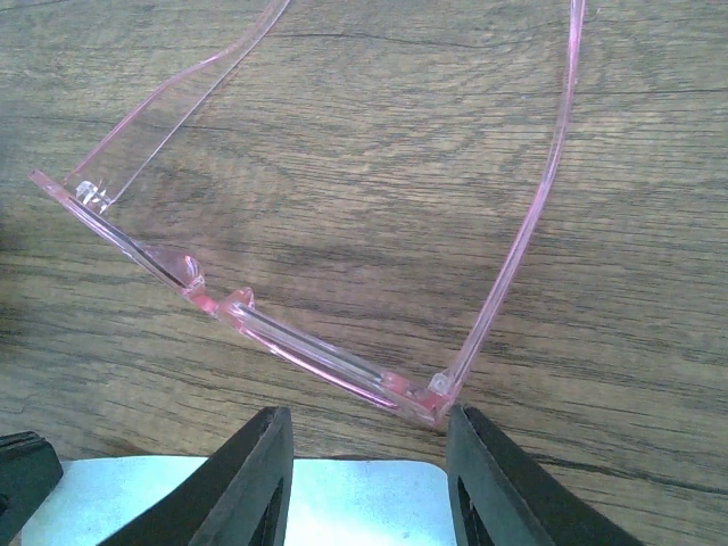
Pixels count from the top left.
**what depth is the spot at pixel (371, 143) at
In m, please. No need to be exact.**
0.16 m.

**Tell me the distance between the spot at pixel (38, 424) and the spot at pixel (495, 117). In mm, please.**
198 mm.

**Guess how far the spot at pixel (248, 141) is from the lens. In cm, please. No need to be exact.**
17 cm.

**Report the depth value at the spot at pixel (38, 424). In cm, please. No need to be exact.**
16 cm.

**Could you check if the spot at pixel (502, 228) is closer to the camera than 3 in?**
No.

